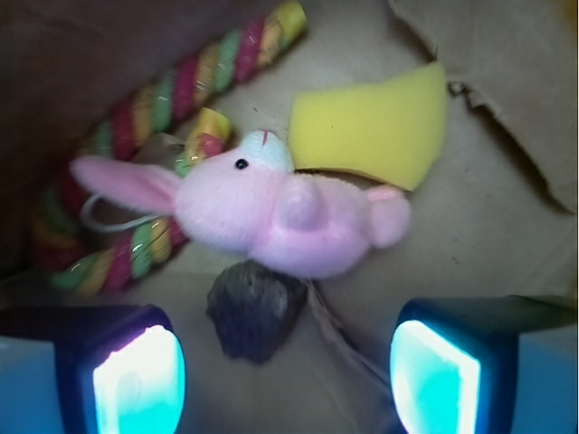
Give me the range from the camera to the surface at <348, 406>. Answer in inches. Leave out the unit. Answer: 5.0
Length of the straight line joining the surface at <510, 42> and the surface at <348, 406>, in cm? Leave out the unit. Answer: 18.9
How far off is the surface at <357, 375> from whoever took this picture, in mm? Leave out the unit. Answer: 126
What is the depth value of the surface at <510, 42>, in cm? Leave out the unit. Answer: 13.2
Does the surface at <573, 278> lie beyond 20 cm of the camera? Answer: No
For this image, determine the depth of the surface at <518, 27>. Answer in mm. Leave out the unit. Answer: 132
